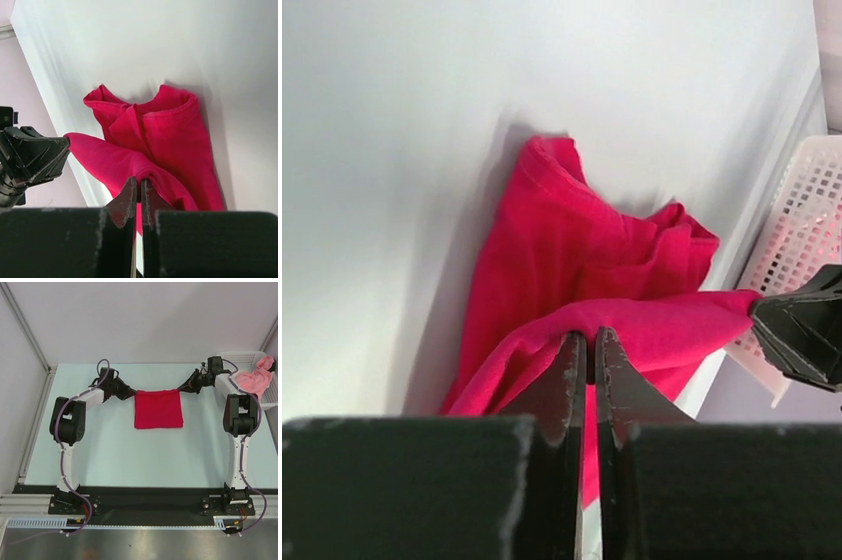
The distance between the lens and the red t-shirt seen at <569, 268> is 20.7 centimeters.
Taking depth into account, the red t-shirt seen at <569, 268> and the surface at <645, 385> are 11.7 centimeters apart.
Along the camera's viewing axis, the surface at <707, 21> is 23.5 centimeters out.
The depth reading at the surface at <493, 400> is 16.7 centimeters.
